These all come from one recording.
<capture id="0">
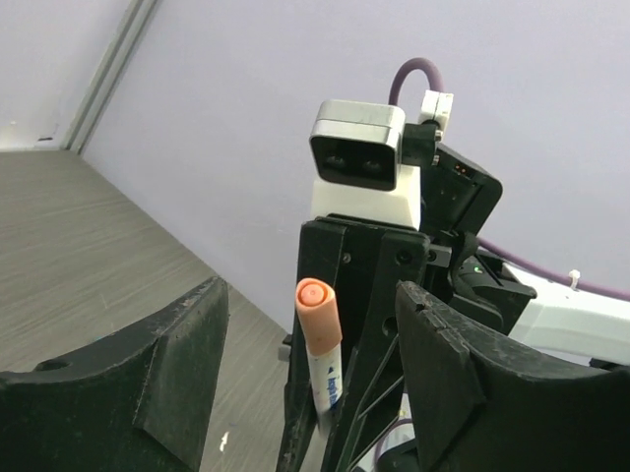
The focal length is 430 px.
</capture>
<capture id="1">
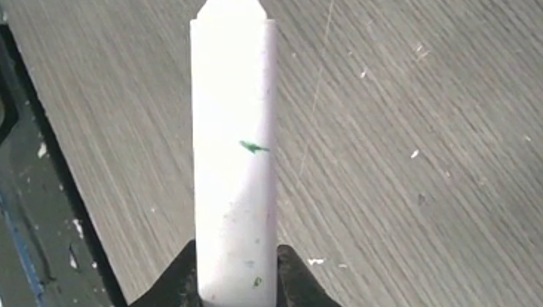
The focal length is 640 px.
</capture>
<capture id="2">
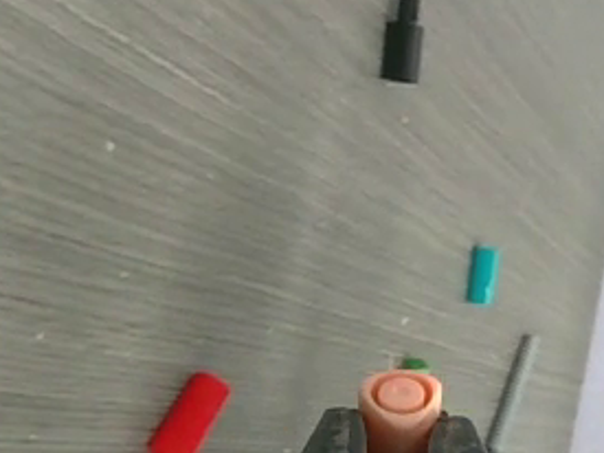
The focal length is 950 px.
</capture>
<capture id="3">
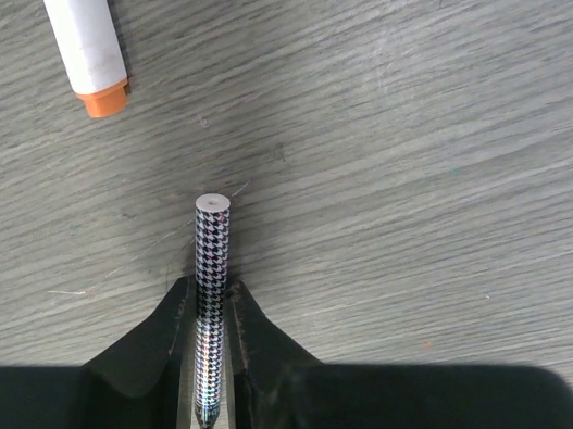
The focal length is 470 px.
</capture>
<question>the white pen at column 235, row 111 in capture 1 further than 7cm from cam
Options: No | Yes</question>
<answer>Yes</answer>
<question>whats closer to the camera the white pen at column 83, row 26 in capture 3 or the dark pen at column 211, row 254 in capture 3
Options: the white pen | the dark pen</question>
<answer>the white pen</answer>
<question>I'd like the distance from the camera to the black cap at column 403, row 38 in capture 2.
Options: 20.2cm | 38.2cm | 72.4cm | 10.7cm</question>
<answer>38.2cm</answer>
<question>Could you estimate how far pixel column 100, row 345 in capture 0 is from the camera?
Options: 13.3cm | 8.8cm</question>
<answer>8.8cm</answer>
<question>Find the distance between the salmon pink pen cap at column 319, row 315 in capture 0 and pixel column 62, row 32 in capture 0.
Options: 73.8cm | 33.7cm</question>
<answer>73.8cm</answer>
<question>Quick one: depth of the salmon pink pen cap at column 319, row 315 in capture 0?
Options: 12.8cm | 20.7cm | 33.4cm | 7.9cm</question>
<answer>12.8cm</answer>
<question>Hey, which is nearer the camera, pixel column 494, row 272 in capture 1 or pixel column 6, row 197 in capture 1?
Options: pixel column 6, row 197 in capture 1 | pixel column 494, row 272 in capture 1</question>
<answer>pixel column 494, row 272 in capture 1</answer>
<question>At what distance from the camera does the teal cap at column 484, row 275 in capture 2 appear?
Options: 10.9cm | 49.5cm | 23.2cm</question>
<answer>49.5cm</answer>
